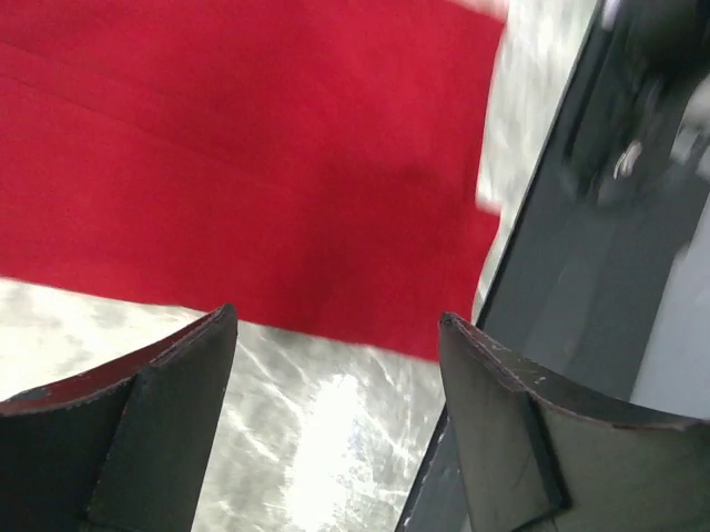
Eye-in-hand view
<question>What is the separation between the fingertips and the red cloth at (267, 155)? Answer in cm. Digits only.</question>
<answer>14.1</answer>
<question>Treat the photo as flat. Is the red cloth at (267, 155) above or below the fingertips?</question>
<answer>above</answer>
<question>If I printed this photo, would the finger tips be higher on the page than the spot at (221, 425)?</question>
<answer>yes</answer>
